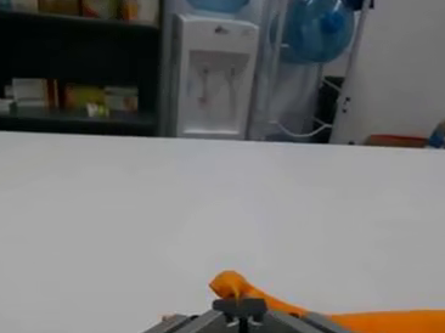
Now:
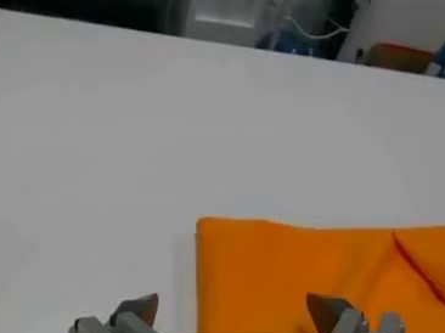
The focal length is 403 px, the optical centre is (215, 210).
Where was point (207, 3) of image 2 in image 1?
[193, 118]
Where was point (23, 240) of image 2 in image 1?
out of view
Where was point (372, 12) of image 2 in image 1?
[357, 109]
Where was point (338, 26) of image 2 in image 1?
[322, 123]
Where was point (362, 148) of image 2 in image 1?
[271, 212]
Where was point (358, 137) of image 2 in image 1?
[269, 203]
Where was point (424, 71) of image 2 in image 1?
hidden
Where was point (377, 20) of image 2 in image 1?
[363, 115]
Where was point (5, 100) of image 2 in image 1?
out of view
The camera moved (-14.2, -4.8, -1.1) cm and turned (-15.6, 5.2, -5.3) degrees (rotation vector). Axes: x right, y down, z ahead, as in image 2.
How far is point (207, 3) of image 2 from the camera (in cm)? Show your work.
Same point in image 1: (193, 118)
Lens distortion: small
Corrected for the turn = (193, 118) rotated by (15.6, -5.2, 5.3) degrees = (167, -14)
Shift in x = 167 - 207 = -40 px
Pixels from centre = 167 - 215 = -48 px
Depth = (focal length * move right - pixels from centre * move ahead) / shift = (403 * (-14.2) - (-48) * (-1.1)) / (-40) = (-5722.6 - 52.8) / (-40) = -5775.4 / (-40) = 144.4 cm
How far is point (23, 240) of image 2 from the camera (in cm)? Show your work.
Same point in image 1: out of view, so can't triangulate
Depth: about 27.6 cm
